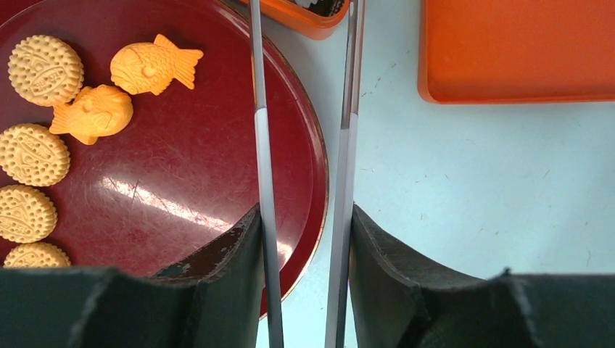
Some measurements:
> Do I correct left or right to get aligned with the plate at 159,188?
left
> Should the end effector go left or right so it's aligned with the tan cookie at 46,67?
left
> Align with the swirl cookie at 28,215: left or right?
left
